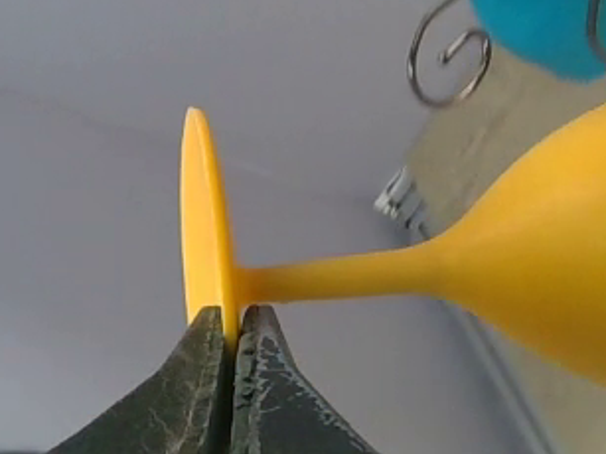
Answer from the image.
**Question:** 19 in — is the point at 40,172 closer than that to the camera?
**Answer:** Nope

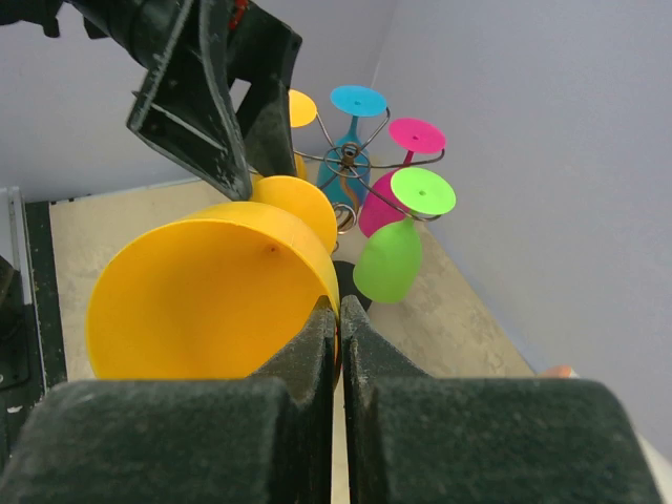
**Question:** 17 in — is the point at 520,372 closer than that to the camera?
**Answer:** Nope

